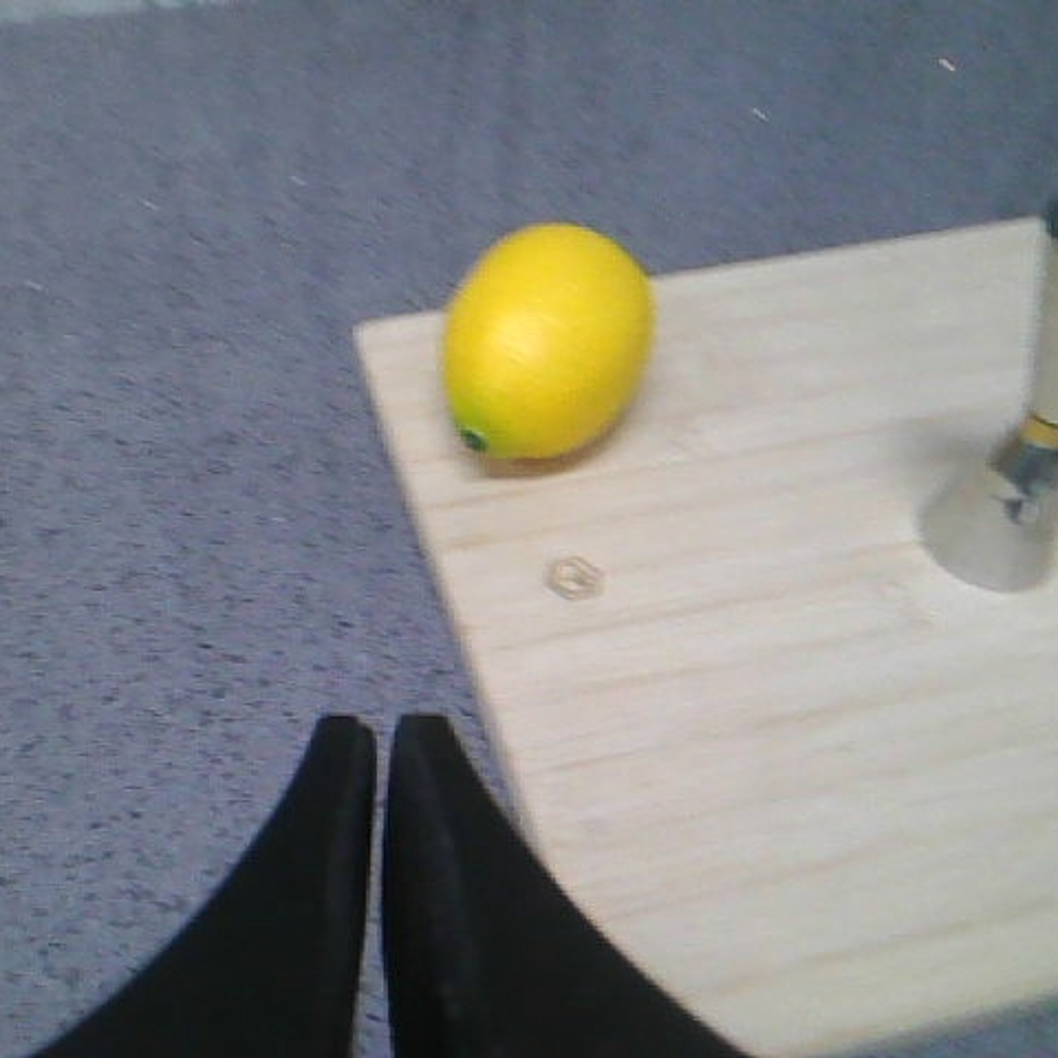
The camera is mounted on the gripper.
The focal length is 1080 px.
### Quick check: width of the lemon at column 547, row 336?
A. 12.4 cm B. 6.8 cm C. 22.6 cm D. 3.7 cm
B

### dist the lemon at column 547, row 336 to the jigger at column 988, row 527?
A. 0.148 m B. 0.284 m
A

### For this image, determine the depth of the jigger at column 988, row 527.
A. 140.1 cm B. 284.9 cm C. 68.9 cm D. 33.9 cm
D

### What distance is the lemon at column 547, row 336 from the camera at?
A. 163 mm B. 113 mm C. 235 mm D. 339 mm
D

